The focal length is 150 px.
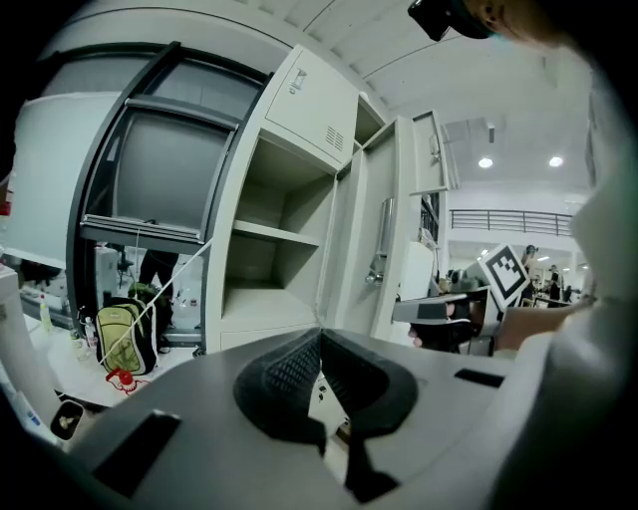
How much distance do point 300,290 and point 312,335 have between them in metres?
0.43

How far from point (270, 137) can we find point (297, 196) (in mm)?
343

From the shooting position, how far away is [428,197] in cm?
343.2

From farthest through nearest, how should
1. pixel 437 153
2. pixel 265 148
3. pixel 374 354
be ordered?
pixel 437 153 > pixel 265 148 > pixel 374 354

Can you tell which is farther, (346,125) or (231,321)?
(346,125)

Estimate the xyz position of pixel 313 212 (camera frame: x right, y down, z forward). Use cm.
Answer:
(-1.7, -15.0, 52.1)

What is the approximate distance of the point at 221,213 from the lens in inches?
9.71

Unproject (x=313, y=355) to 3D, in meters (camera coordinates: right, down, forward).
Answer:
(-0.003, 0.070, 0.093)

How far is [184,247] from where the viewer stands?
68.1cm

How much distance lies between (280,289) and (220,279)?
373 millimetres

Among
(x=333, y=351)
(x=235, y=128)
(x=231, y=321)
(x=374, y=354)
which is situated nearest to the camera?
(x=374, y=354)

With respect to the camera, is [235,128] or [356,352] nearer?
[356,352]

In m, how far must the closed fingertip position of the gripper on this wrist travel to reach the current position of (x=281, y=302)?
0.38

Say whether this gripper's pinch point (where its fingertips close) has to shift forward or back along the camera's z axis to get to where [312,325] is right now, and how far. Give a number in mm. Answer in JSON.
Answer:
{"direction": "forward", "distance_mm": 301}

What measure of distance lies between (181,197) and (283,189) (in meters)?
0.70

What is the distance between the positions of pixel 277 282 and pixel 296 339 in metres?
0.62

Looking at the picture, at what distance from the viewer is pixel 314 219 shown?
0.51 meters

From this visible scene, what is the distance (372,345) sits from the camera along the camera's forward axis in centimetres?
7.5

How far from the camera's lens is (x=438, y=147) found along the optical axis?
410 mm

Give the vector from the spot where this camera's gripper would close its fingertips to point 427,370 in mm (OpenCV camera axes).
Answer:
(33, -9, -69)

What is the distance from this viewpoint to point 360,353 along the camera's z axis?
0.07 meters

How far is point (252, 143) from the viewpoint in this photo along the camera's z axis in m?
0.26

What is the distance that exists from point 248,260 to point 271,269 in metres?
0.13

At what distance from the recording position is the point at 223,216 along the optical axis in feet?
0.82

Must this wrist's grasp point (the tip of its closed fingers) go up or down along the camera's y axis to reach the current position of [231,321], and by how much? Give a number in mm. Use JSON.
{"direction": "down", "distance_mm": 87}

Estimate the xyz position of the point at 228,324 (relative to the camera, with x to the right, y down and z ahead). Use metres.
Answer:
(-0.187, 0.146, 0.272)
